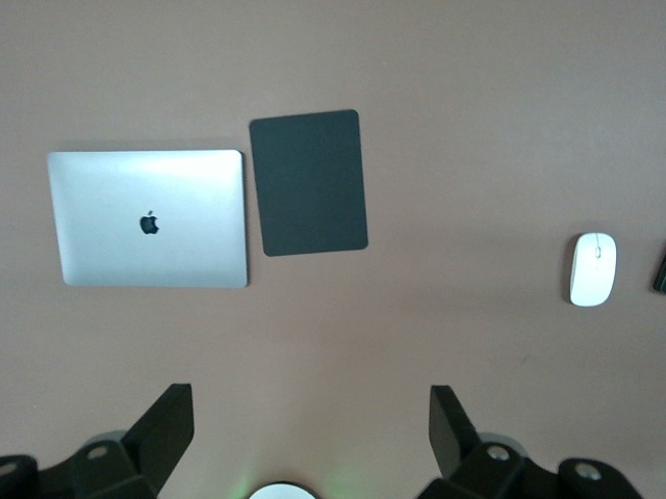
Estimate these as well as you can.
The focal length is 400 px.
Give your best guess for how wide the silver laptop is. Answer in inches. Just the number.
8.3
